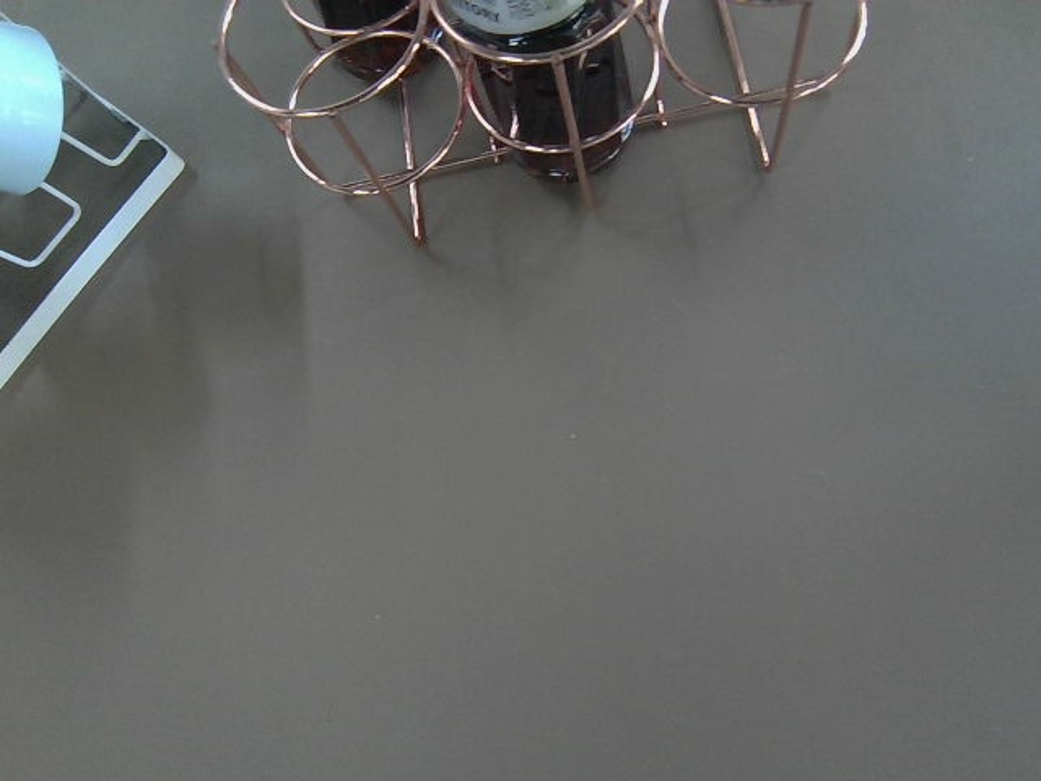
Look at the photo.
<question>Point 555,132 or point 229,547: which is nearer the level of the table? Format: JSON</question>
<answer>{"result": "point 229,547"}</answer>
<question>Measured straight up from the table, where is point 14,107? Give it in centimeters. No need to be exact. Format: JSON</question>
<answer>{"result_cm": 10}</answer>
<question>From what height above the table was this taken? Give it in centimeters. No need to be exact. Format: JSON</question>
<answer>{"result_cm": 34}</answer>
